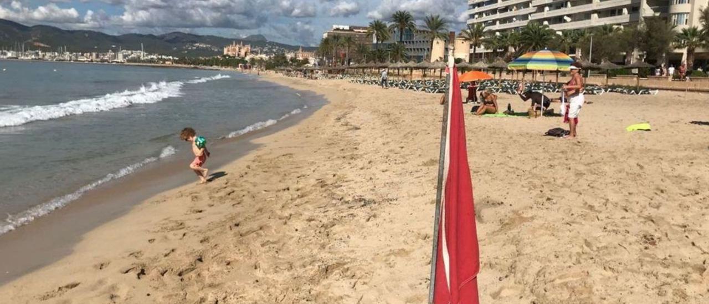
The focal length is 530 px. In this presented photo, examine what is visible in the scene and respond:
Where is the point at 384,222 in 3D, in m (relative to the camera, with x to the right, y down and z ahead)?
(0.31, 0.74, 5.60)

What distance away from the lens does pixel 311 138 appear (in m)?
13.7

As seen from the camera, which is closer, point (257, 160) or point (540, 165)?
point (540, 165)

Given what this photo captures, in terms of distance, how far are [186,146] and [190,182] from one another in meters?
4.49

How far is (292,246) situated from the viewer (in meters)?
5.22

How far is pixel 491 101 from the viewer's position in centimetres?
1559

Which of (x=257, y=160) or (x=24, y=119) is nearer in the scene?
(x=257, y=160)

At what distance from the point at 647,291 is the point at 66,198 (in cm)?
748

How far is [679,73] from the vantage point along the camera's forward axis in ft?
119

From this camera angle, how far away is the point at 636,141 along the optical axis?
31.7 ft

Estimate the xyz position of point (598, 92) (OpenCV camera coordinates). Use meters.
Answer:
(12.54, -3.03, 27.17)

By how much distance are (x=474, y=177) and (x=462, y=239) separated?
4.45 metres

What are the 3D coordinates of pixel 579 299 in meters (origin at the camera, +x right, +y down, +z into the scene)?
(1.57, 1.03, 3.69)

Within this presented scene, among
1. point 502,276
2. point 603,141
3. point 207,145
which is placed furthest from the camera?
point 207,145

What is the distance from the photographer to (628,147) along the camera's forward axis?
8906 mm

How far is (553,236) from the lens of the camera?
4656 millimetres

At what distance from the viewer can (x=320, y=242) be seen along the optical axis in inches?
206

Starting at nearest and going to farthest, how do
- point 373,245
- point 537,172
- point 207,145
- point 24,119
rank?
point 373,245, point 537,172, point 207,145, point 24,119

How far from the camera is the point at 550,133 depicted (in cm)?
1073

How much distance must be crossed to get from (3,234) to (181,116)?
1526 cm

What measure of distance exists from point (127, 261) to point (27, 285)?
2.74ft

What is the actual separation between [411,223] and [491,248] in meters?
1.03

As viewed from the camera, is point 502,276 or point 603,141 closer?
point 502,276
